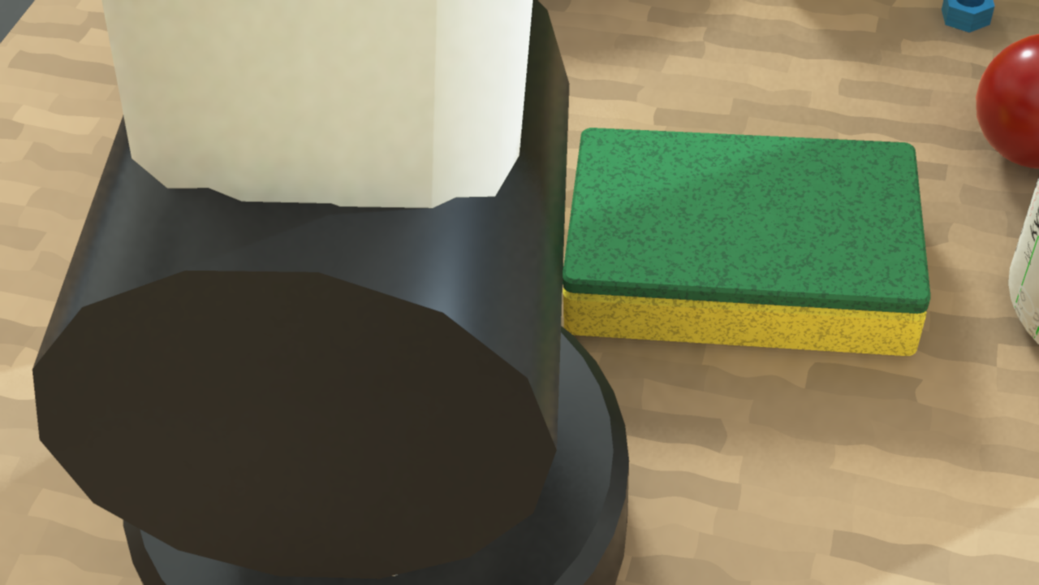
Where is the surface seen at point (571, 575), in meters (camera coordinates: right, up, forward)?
(0.012, -0.066, 0.326)

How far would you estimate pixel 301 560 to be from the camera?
0.957 feet

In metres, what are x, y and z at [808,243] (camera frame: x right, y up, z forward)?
(0.083, 0.014, 0.405)

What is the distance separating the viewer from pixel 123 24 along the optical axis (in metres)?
0.228

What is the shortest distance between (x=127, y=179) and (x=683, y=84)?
27.7 cm

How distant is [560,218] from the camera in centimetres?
29.4

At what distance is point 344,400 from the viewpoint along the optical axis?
25.1 centimetres

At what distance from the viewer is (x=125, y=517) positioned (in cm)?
28.3

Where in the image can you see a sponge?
[747,241]

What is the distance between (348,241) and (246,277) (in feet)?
0.058

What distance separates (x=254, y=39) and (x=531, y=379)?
0.076 m

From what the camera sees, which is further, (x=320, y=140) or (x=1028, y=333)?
(x=1028, y=333)

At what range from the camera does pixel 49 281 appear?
0.442 metres

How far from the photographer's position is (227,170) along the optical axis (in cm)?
23.3

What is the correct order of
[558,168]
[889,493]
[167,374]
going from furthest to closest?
[889,493], [558,168], [167,374]

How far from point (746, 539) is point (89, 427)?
181 millimetres

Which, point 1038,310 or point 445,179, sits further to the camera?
point 1038,310

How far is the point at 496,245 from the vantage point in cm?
25.4
